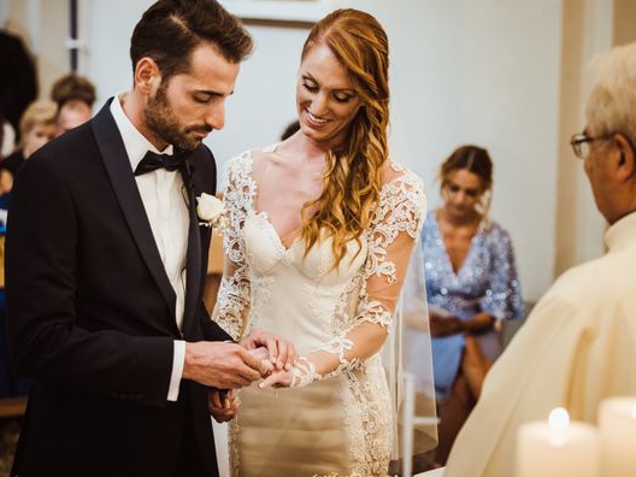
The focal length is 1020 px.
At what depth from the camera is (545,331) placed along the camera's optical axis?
1.64 m

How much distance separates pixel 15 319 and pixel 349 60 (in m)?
1.05

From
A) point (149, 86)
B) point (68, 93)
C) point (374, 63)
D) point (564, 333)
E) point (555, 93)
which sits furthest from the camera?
point (68, 93)

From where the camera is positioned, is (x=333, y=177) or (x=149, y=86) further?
(x=333, y=177)

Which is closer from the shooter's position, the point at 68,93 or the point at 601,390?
the point at 601,390

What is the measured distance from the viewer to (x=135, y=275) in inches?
82.1

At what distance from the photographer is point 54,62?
344 inches

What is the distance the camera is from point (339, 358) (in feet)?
8.54

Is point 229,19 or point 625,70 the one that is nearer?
point 625,70

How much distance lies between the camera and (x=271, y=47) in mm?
6545

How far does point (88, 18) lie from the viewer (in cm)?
836

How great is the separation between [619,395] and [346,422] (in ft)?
3.86

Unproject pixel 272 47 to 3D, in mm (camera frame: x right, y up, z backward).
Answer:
(-290, 1226, -6545)

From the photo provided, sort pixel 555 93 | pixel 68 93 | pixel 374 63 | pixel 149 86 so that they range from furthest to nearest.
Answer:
pixel 68 93 > pixel 555 93 > pixel 374 63 > pixel 149 86

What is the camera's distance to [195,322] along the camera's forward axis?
2253mm

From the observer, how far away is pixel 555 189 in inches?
210

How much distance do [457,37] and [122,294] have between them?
446 cm

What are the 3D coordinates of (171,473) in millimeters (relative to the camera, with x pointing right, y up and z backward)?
(-316, -509, -2220)

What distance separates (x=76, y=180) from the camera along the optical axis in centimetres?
204

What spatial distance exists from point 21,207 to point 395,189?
104 centimetres

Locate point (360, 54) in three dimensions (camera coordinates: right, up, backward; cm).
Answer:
(11, 46, -257)

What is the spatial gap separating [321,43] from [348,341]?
76 centimetres

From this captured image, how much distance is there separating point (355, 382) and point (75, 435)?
2.83ft
